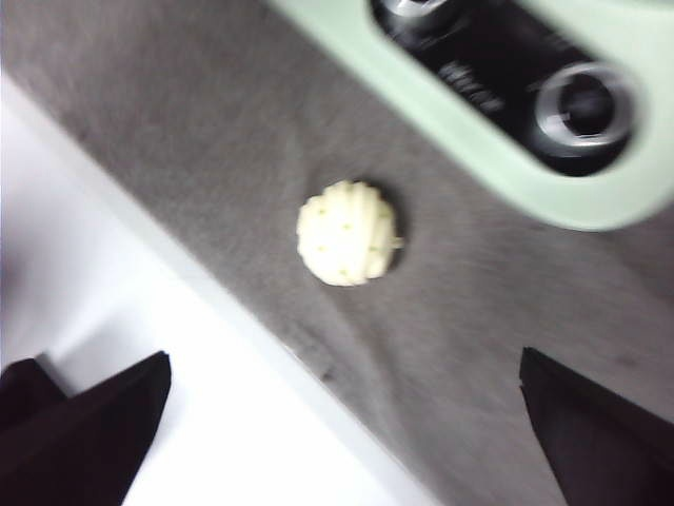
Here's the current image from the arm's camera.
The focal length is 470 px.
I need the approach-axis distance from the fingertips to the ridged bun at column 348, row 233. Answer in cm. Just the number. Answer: 12.9
